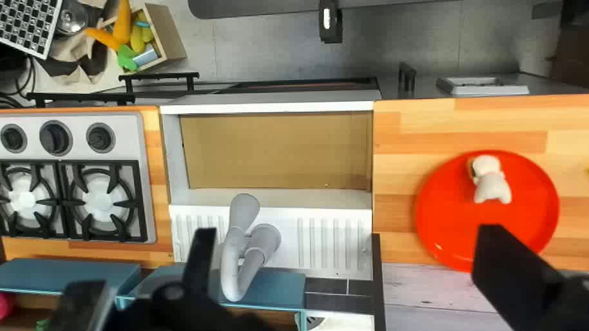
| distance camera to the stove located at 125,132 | 73.7 centimeters |
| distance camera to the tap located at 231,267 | 51.0 centimeters |
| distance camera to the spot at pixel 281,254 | 76.0 centimeters |
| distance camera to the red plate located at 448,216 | 68.2 centimeters |
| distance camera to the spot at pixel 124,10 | 113.6 centimeters |
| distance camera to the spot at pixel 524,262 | 13.5 centimeters |
